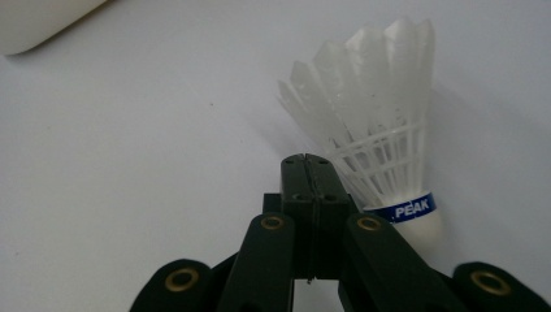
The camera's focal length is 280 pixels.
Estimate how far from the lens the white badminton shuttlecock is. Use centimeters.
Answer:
11.3 centimetres or so.
